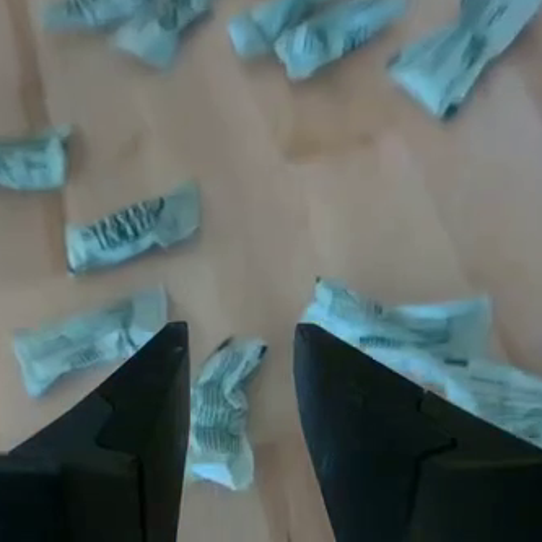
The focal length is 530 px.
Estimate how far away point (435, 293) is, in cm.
17.3
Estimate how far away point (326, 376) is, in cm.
8.5
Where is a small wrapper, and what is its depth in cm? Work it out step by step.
Location: (155, 223)
Edge pixels: (67, 254), (199, 207)
Apparent span = √((199 - 67)² + (254 - 207)²) = 140 px
Real span ≈ 5.2 cm
Depth = focal length · real span / apparent span = 530 · 5.2 / 140 = 19.7 cm
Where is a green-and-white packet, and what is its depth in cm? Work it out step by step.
Location: (98, 337)
Edge pixels: (21, 365), (167, 318)
Apparent span = √((167 - 21)² + (365 - 318)²) = 153 px
Real span ≈ 5.5 cm
Depth = focal length · real span / apparent span = 530 · 5.5 / 153 = 19.1 cm
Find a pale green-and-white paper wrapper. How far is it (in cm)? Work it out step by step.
Location: (220, 461)
Edge pixels: (217, 482), (231, 338)
Apparent span = √((231 - 217)² + (482 - 338)²) = 145 px
Real span ≈ 4.5 cm
Depth = focal length · real span / apparent span = 530 · 4.5 / 145 = 16.4 cm
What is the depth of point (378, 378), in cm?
8.0
